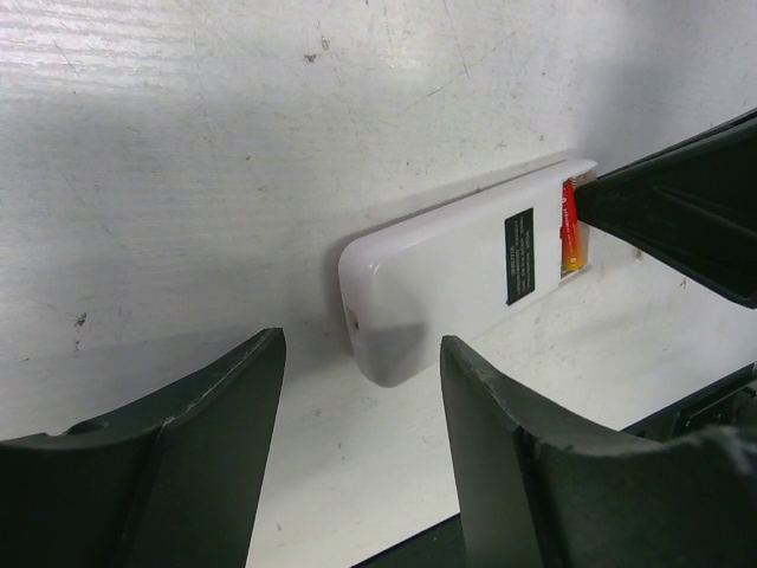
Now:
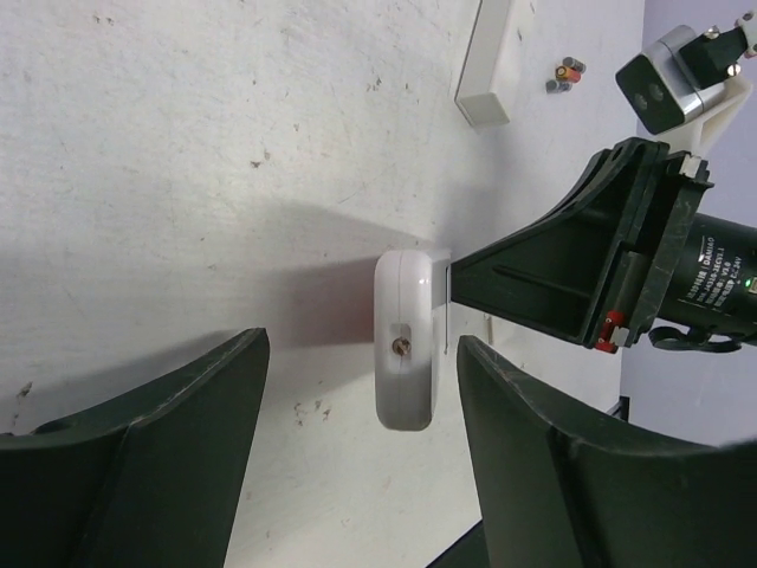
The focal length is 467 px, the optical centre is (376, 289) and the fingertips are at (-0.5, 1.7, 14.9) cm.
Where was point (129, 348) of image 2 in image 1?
[177, 278]
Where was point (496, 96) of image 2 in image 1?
out of view
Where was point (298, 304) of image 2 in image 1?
[373, 223]
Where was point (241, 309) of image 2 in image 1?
[302, 232]
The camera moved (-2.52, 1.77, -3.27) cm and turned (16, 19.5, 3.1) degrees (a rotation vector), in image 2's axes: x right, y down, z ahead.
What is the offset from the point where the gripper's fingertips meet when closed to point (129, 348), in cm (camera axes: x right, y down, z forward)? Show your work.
In image 1: (177, 278)
Lens distortion: small
Without the rotation = (177, 278) rotated by (-16, -19.5, -3.1) degrees = (-65, 447)
Parallax in x = -65 − 129 = -194 px
Pixels from centre = -65 − 376 = -441 px
Depth = (focal length × move right − pixels from centre × move ahead) / parallax = (467 × (-2.52) − (-441) × (-3.27)) / (-194) = (-1176.84 − 1442.07) / (-194) = -2618.91 / (-194) = 13.5 cm
Right of the camera = (x − centre x) × depth / focal length = (129 − 376) × 13.5 / 467 = -7.1 cm
Down from the camera = (y − centre y) × depth / focal length = (348 − 289) × 13.5 / 467 = 1.7 cm
From the fingertips = (right, down, depth) − fingertips = (-7.1, 1.7, 13.5) − (-0.5, 1.7, 14.9) = (-6.6, 0.0, -1.4) cm
If I closed now, would that point be between the fingertips? no
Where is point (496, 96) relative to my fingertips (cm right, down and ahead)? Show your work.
In image 1: out of view, so can't triangulate
Depth by eye ≈ 25.9 cm
Right of the camera = (x − centre x) × depth / focal length = (496 − 376) × 25.9 / 467 = 6.7 cm
Down from the camera = (y − centre y) × depth / focal length = (96 − 289) × 25.9 / 467 = -10.7 cm
From the fingertips = (right, down, depth) − fingertips = (6.7, -10.7, 25.9) − (-0.5, 1.7, 14.9) = (7.2, -12.4, 11.0) cm
If I closed now, would that point be between the fingertips? no
